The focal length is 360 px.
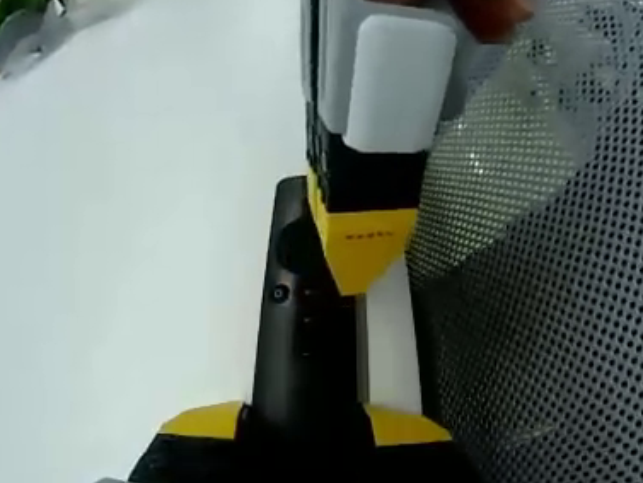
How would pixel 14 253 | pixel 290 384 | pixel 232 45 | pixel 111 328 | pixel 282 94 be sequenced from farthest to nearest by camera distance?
pixel 232 45 → pixel 282 94 → pixel 14 253 → pixel 111 328 → pixel 290 384

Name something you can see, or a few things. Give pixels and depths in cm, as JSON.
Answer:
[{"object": "black remote control", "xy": [302, 367], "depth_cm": 12.6}, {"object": "white table", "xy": [33, 282], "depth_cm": 15.4}]

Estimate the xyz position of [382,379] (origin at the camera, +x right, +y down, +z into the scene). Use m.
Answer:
(0.025, 0.055, 0.135)

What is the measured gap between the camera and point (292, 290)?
142 millimetres

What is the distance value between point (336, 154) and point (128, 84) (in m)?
0.292

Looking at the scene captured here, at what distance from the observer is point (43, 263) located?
6.35 inches

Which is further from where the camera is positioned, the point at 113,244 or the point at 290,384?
the point at 113,244

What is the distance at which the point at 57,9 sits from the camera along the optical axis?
15.16 inches

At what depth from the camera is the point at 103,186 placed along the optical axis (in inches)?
7.72

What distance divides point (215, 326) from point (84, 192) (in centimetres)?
13.4

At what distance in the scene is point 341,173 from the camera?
84 mm

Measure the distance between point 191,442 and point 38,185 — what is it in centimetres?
22.7

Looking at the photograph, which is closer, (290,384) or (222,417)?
(222,417)

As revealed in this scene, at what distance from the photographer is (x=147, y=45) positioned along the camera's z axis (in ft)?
1.081

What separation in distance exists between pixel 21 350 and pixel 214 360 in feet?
0.355

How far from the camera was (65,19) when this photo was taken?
0.405 meters

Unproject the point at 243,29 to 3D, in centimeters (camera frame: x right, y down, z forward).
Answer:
(-8.4, -23.1, 33.9)

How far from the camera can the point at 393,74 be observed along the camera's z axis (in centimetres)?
6.3
